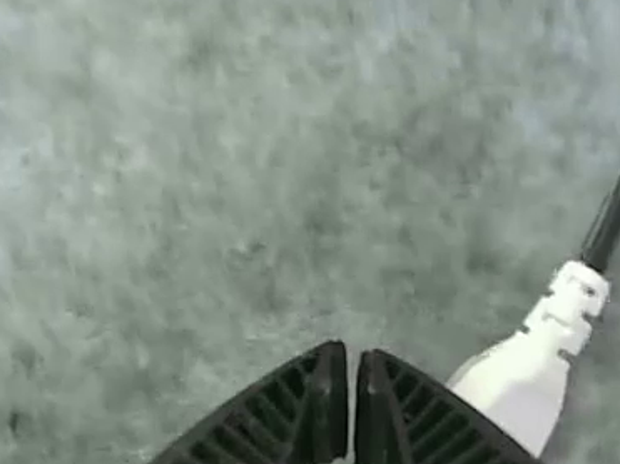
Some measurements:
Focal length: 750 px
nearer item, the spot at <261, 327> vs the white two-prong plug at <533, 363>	the white two-prong plug at <533, 363>
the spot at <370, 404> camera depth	0.11 m
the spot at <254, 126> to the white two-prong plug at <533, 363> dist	0.06 m
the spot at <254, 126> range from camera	0.14 m
